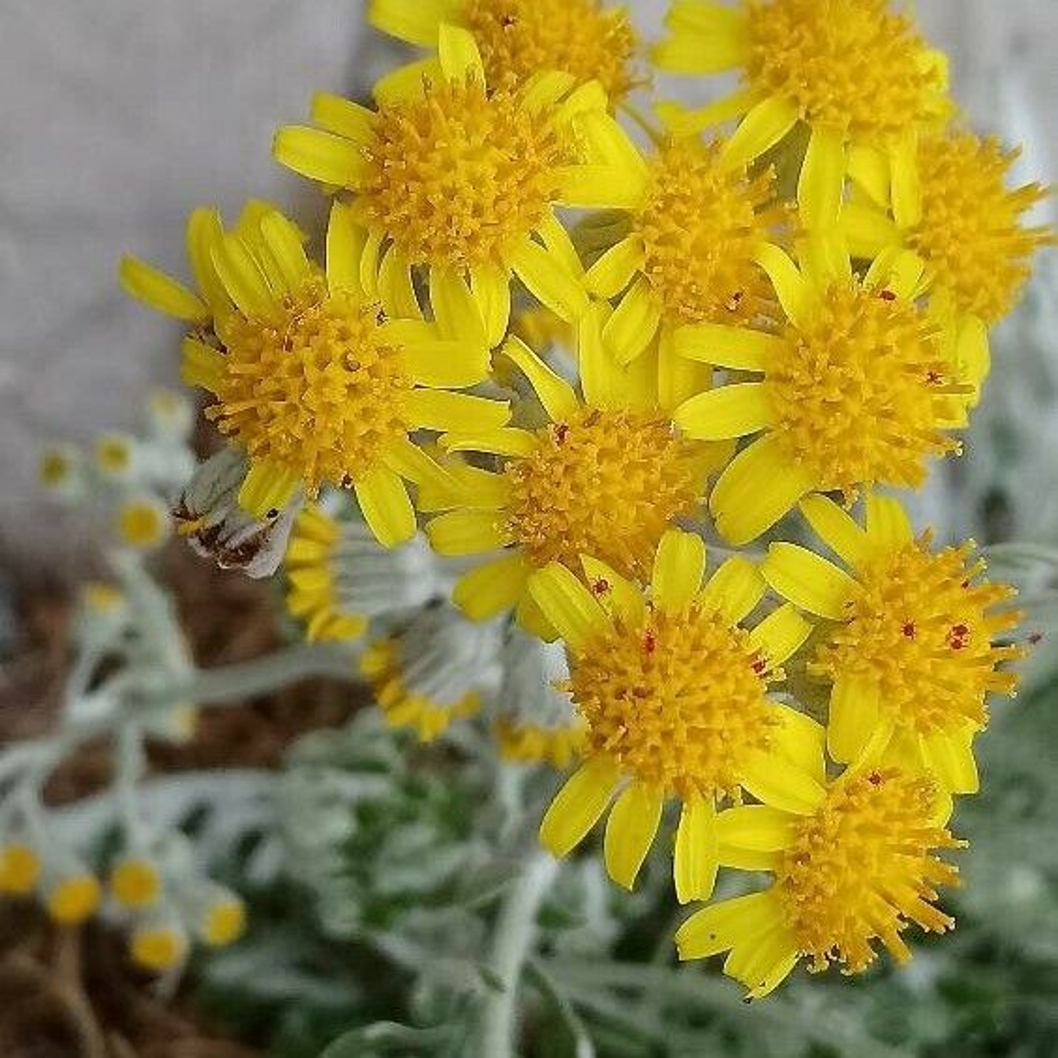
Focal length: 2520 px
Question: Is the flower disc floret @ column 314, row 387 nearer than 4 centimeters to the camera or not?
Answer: no

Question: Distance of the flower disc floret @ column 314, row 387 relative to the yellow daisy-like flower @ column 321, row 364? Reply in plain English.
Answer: A string stretched from the yellow daisy-like flower @ column 321, row 364 to the flower disc floret @ column 314, row 387 would measure 0.1 centimeters.

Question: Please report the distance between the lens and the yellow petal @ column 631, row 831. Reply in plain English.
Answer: The range from the camera to the yellow petal @ column 631, row 831 is 9.3 centimeters.

